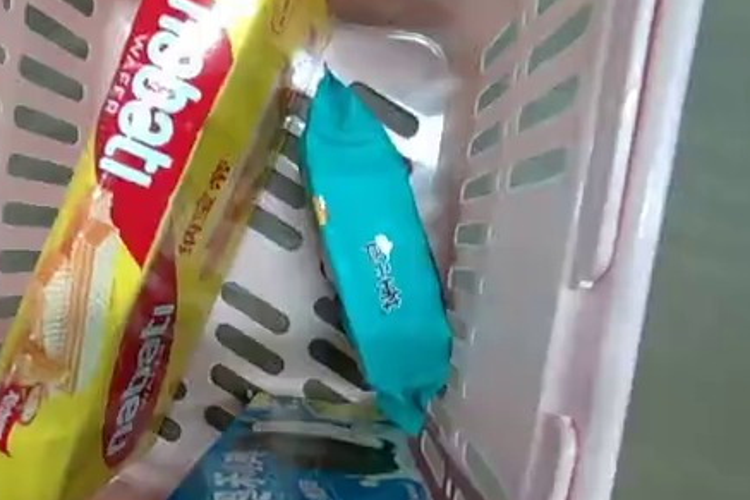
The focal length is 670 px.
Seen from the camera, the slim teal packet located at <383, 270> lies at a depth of 24.2 centimeters.
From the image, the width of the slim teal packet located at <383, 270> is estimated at 3.8 centimeters.
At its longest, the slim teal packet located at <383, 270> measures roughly 13.3 centimeters.
